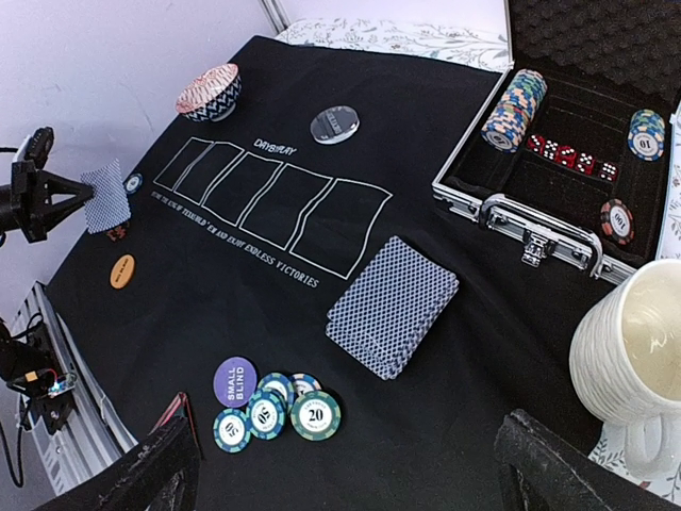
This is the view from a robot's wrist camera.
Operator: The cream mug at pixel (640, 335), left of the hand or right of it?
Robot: My answer: right.
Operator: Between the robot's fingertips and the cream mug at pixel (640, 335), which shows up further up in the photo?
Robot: In the photo, the cream mug at pixel (640, 335) appears further up.
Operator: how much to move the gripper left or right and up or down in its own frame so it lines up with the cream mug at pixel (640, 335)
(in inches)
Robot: The alignment correction needed for the cream mug at pixel (640, 335) in gripper coordinates is 8.9 inches to the right and 2.3 inches down.
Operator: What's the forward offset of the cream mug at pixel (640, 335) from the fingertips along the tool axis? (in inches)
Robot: Approx. 3.8 inches.
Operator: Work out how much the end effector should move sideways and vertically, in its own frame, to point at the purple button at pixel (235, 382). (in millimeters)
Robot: The gripper should go 95 millimeters to the left and 143 millimeters down.
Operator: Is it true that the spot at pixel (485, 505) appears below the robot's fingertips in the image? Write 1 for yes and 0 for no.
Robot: 1.
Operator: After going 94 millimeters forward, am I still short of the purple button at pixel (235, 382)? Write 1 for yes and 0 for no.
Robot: 1
